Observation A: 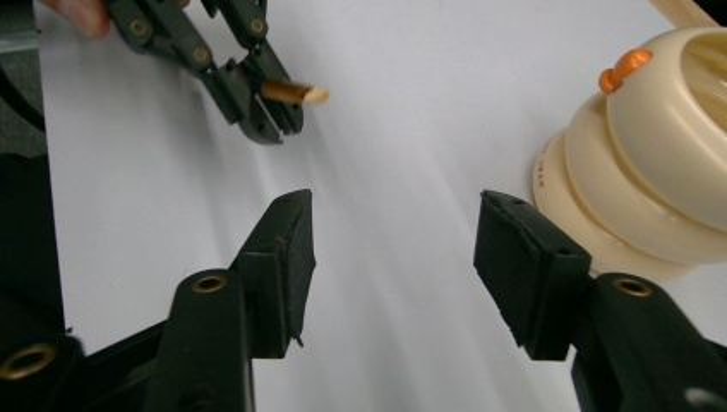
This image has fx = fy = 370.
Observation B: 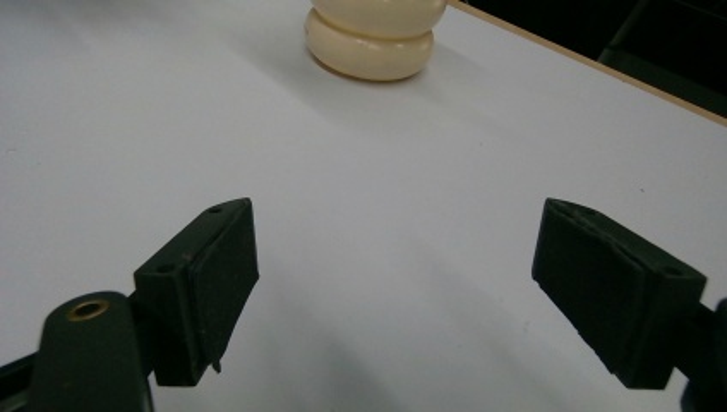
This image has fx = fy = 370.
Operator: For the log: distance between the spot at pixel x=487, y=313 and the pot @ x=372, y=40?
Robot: 0.194 m
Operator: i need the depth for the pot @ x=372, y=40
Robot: 0.257 m
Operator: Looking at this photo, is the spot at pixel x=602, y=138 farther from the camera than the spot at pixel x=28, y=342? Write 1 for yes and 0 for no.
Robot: 1
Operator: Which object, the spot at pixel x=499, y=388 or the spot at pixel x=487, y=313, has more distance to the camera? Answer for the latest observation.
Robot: the spot at pixel x=487, y=313
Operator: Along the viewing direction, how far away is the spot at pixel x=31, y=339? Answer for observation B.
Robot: 0.127 m
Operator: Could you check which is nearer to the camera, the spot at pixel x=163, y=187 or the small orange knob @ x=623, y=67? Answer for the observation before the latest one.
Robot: the small orange knob @ x=623, y=67
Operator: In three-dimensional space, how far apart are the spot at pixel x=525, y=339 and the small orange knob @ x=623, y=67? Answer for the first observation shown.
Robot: 0.145 m
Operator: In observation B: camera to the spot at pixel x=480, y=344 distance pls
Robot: 0.148 m
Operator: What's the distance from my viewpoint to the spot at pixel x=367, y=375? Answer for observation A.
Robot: 0.176 m
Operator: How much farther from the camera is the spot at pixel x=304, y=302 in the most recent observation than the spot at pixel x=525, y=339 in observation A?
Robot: 0.069 m
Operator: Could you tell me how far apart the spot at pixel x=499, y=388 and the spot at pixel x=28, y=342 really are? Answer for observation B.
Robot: 0.167 m
